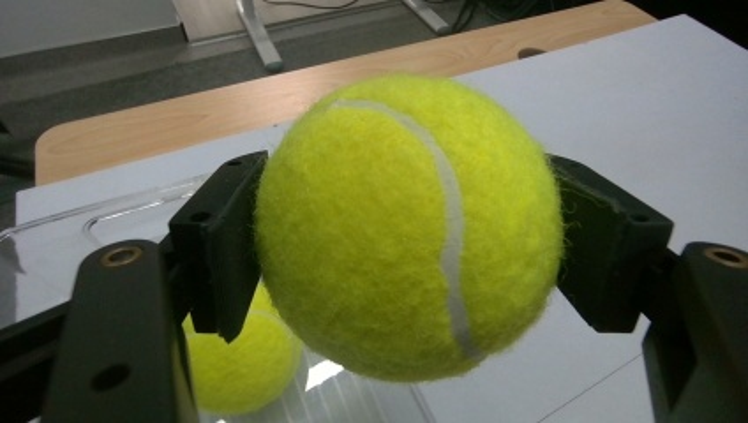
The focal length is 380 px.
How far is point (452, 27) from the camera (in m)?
1.77
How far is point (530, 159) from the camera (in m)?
0.08
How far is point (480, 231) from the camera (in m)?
0.07
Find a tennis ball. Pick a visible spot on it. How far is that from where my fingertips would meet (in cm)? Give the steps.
Where the fingertips would meet: at (390, 194), depth ≈ 10.8 cm
Tennis ball: at (408, 228), depth ≈ 7.0 cm
Forward = object depth − fingertip depth = 7.0 − 10.8 = -3.8 cm
Right of the fingertips ≈ 0.2 cm
Down from the fingertips ≈ 0.8 cm
Straight-line distance = √(forward² + right² + down²) = √((-3.8)² + 0.2² + 0.8²) = 3.9 cm
